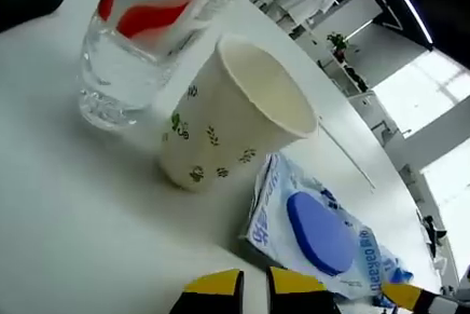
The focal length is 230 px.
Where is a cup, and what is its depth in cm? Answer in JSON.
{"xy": [227, 114], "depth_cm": 8.9}
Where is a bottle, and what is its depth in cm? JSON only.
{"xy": [144, 21], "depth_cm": 6.6}
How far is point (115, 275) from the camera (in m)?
0.084
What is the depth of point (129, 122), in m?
0.124
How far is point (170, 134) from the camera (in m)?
0.116
